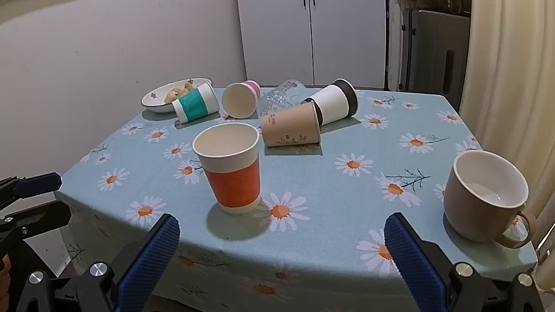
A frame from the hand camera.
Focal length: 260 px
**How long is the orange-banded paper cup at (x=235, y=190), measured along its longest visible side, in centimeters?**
It's about 10.6 cm long.

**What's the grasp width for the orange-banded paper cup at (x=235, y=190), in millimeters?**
Best guess: 60 mm.

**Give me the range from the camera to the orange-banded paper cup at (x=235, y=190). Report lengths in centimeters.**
I'd say 27.5 cm.

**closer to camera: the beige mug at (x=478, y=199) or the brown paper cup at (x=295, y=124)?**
The beige mug.

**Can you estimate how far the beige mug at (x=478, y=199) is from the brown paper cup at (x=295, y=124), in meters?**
About 0.273 m apart.

